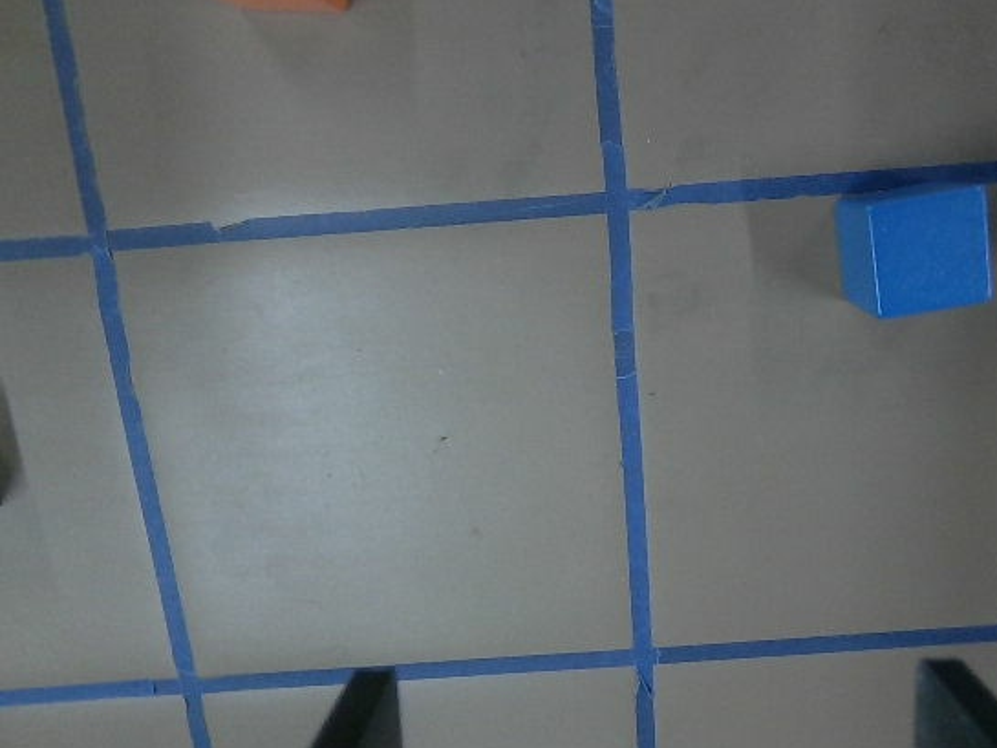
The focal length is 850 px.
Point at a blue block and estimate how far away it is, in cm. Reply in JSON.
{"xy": [911, 244], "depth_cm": 34.9}
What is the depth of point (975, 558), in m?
0.437
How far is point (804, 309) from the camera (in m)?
0.406
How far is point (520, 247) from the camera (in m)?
0.399
